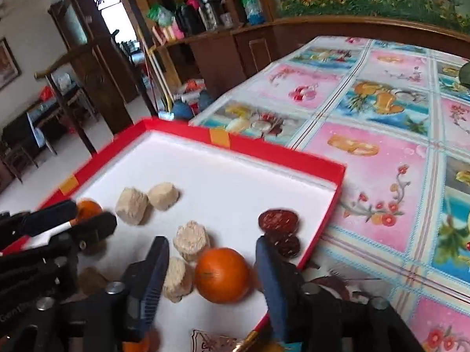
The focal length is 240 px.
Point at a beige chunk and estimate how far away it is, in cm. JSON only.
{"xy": [131, 204], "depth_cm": 19.3}
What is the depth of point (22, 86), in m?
3.295
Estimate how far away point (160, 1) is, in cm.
158.3
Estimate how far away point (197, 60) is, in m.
1.574
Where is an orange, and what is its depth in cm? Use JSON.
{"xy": [221, 275], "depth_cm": 12.0}
